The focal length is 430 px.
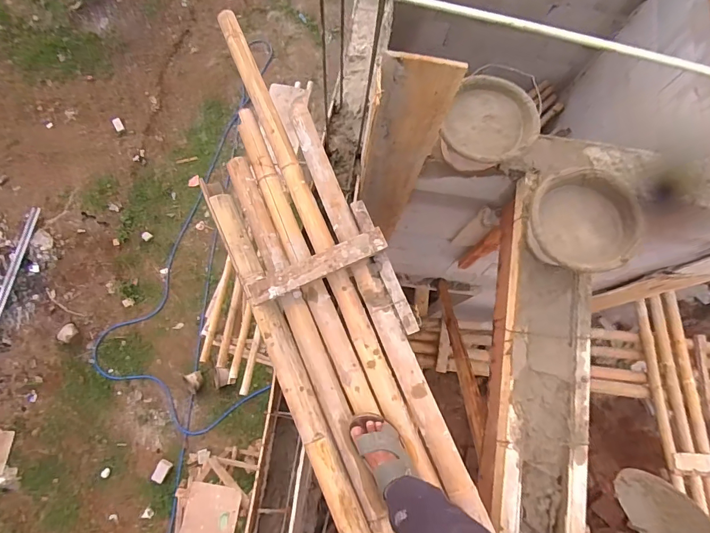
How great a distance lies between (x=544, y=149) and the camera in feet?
4.230

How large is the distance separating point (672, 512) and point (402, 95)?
88.3 centimetres

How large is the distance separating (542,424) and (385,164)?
32.86 inches

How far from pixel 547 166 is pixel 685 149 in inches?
46.20

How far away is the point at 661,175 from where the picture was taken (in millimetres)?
1314

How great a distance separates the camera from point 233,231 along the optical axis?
44.32 inches

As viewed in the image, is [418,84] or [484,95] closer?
[418,84]

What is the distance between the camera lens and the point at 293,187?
3.871 ft

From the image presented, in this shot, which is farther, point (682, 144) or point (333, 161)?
point (682, 144)

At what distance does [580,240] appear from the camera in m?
1.129

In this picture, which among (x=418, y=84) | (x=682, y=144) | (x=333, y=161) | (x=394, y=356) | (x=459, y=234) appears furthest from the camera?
(x=682, y=144)

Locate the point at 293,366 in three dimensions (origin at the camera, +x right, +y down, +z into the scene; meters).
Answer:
(-0.155, 0.247, 1.048)

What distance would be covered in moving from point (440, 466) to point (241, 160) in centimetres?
94.0

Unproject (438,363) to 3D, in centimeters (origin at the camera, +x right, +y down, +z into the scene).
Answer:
(49.9, 58.3, 264.9)

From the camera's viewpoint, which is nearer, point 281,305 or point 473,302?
point 281,305

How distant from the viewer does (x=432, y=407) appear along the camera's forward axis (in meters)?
1.036

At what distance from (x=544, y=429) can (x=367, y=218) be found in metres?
0.682

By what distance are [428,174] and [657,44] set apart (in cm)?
164.4

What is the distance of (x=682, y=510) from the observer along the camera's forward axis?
0.601 meters

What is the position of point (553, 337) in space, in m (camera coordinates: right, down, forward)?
(0.512, 0.184, 1.166)

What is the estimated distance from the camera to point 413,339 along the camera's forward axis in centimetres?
270.9

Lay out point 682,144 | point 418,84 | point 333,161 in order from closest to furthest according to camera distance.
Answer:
point 418,84, point 333,161, point 682,144

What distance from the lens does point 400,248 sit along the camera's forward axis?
6.511 ft
